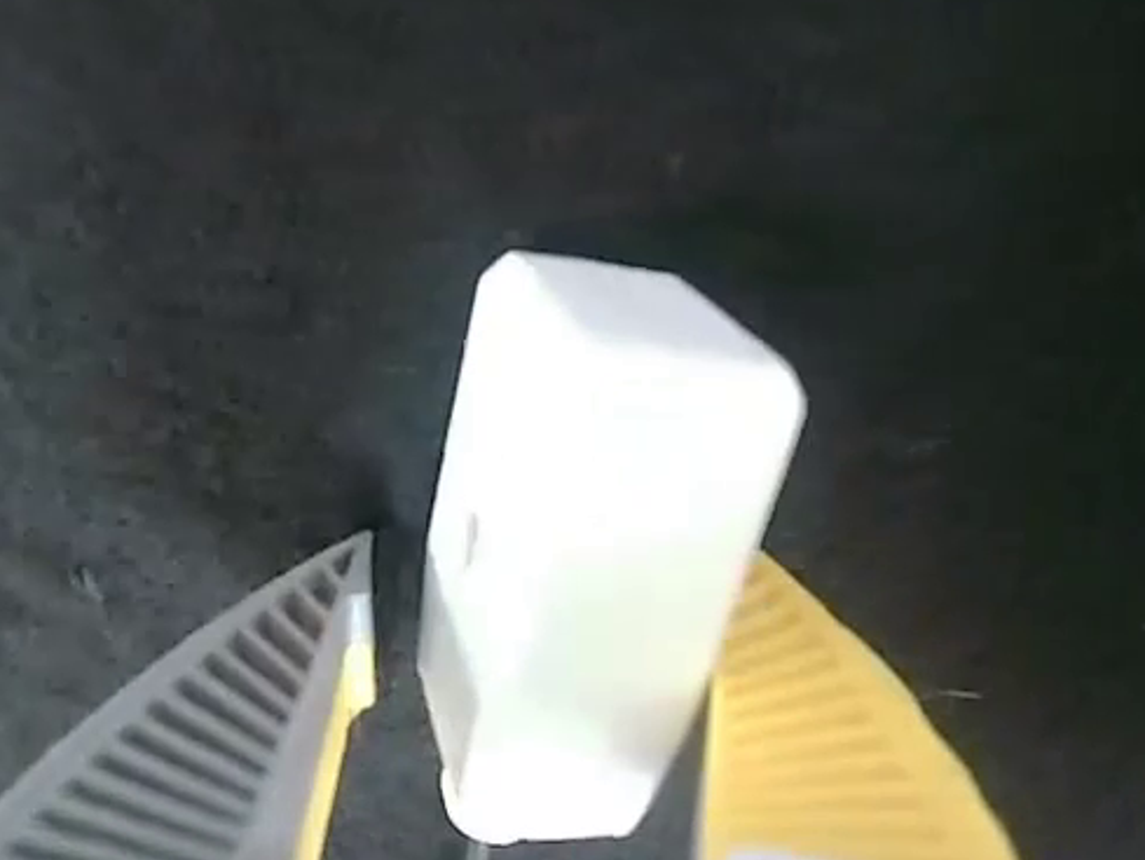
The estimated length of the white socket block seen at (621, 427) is 5 cm.
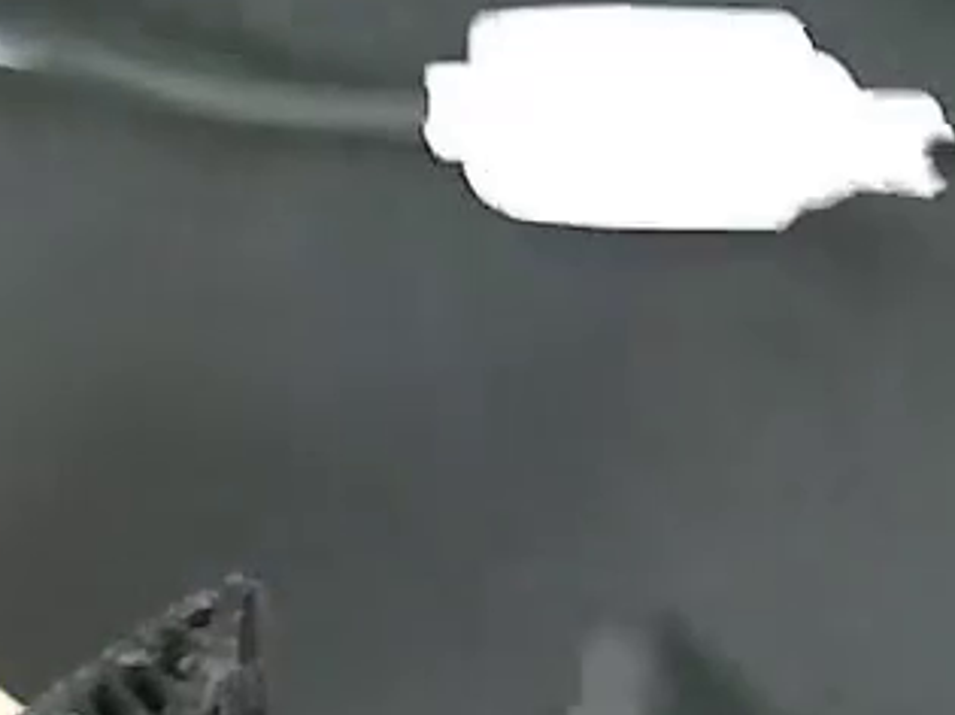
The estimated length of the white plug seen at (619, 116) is 9 cm.
